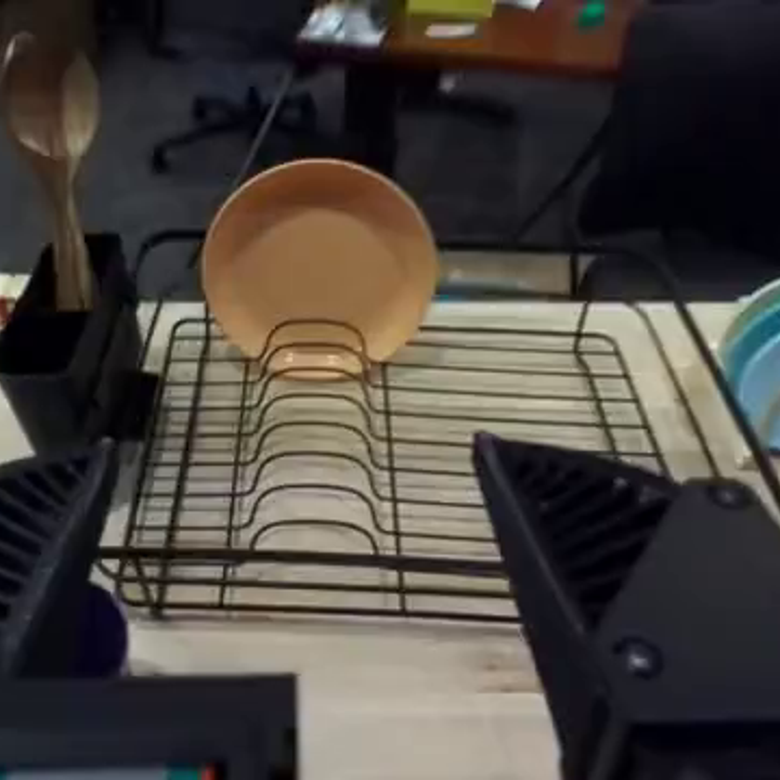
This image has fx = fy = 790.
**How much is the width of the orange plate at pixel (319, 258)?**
around 17.1 centimetres

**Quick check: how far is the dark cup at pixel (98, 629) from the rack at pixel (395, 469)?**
around 25.8 centimetres

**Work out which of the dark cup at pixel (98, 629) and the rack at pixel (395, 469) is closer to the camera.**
the dark cup

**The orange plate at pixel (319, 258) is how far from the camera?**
around 60.3 centimetres

